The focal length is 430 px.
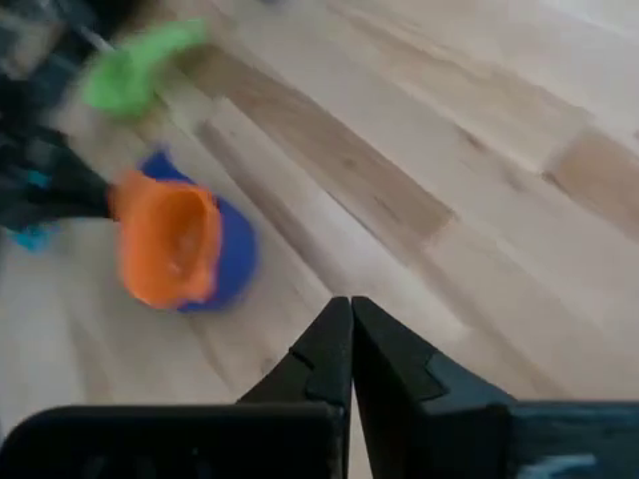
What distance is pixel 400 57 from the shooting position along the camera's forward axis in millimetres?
308

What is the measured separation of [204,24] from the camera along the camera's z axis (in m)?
0.42

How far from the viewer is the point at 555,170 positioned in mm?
240

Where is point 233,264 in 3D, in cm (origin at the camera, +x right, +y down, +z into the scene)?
(-5.7, 1.6, 28.5)

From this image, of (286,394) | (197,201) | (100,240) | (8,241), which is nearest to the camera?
(286,394)

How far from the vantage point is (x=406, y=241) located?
0.27 metres

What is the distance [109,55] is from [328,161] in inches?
10.64

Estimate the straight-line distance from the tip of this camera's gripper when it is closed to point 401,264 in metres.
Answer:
0.16

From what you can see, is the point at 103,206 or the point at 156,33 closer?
the point at 103,206

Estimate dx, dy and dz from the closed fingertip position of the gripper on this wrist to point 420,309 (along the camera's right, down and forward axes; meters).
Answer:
(0.049, 0.021, 0.141)

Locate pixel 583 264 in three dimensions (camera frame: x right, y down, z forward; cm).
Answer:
(13.5, 1.3, 22.1)

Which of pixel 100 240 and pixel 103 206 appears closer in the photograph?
pixel 103 206

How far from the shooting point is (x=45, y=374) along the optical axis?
14.76 inches

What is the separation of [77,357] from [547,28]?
0.43 m

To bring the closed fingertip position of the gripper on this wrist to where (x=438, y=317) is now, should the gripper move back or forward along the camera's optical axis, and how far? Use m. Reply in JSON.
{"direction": "forward", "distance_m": 0.135}

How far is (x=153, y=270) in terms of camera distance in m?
0.29

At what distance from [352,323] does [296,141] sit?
25.7 centimetres

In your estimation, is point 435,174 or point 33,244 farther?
point 33,244

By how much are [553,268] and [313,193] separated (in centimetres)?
15.6

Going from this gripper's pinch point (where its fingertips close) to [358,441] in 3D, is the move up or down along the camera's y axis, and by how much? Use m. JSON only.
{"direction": "down", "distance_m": 0.095}

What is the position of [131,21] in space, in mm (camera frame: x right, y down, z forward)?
(-214, -247, 483)

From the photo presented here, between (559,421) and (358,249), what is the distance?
0.799 feet

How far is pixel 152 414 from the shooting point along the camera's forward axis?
0.113 feet

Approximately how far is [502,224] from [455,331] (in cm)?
6.6

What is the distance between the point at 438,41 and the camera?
29.8 cm

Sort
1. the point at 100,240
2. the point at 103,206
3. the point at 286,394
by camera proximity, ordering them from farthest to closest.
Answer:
the point at 100,240 > the point at 103,206 > the point at 286,394

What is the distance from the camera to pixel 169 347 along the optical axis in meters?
0.32
